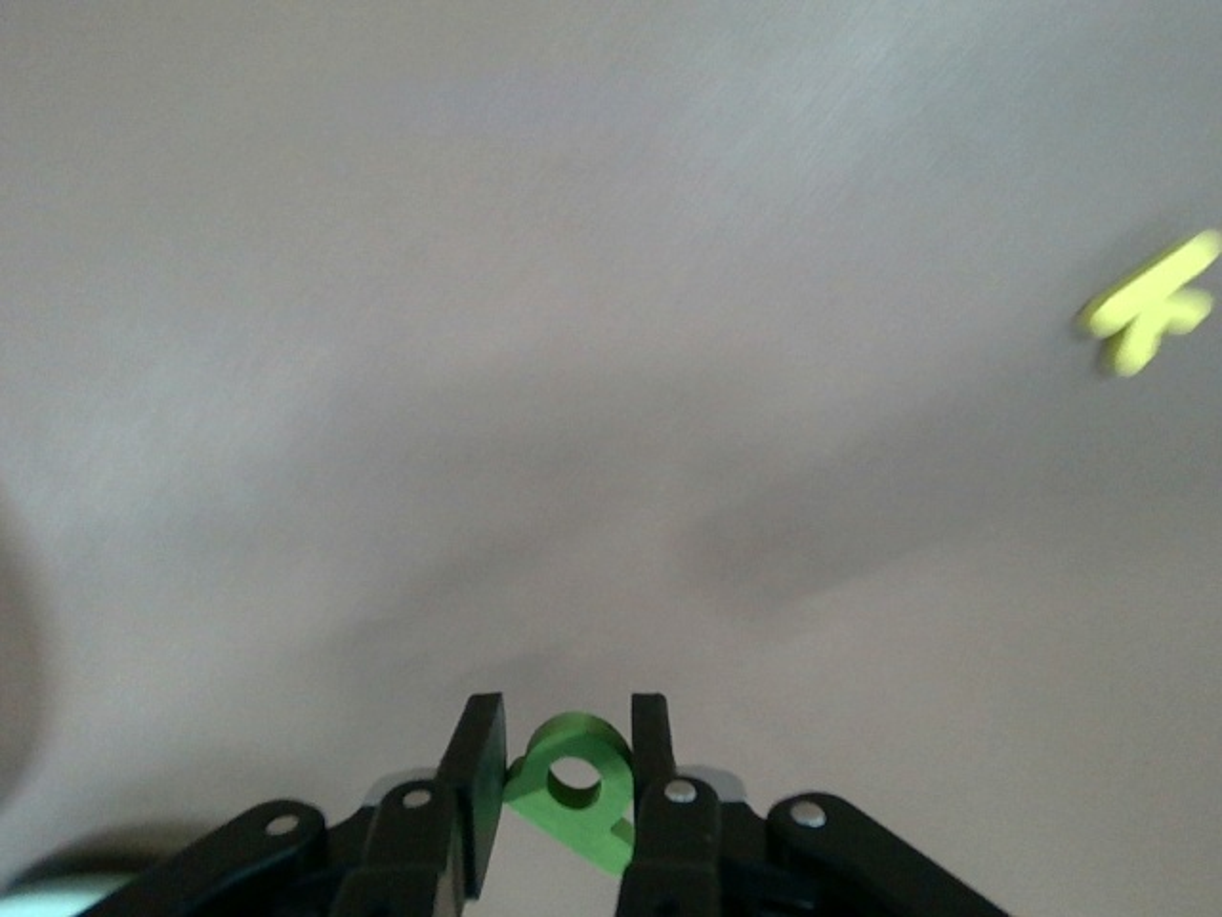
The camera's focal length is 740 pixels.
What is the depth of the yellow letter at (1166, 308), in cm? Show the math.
True size: about 2.2 cm
Endpoints: (1139, 267), (1183, 334)
Size in pixels = sqrt((1183 - 1139)^2 + (334 - 267)^2) = 80 px
Distance = focal length * true size / size in pixels = 740 * 2.2 / 80 = 20.4 cm
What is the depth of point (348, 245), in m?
0.21
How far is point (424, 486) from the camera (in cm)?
22.6
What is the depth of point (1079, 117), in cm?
19.5
